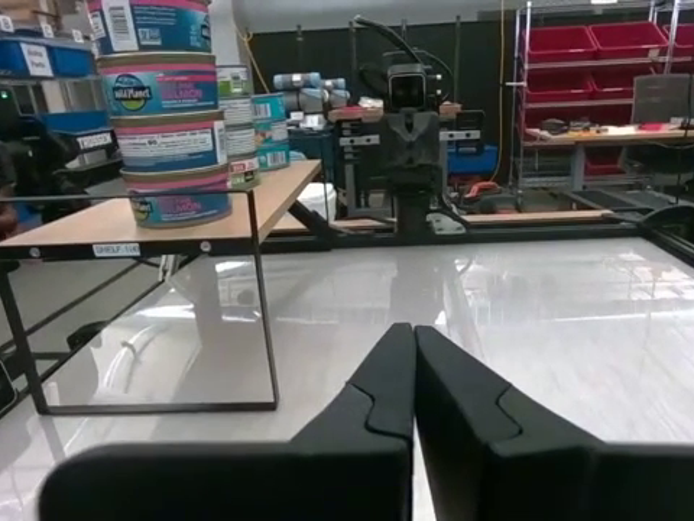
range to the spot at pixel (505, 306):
0.54 meters
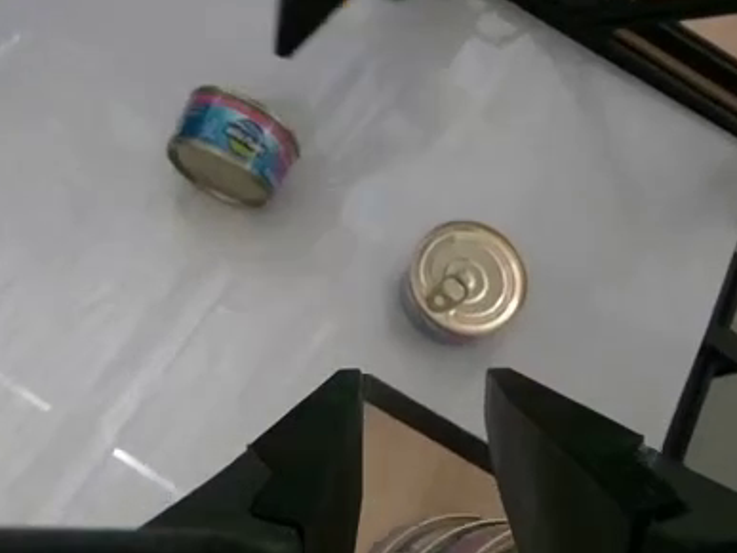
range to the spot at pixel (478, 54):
0.56 meters
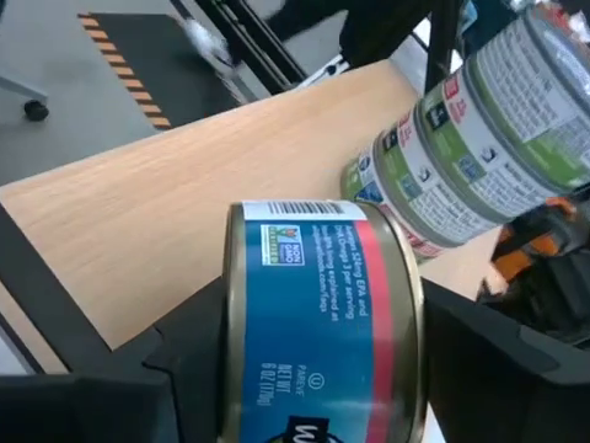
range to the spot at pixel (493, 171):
0.19 meters
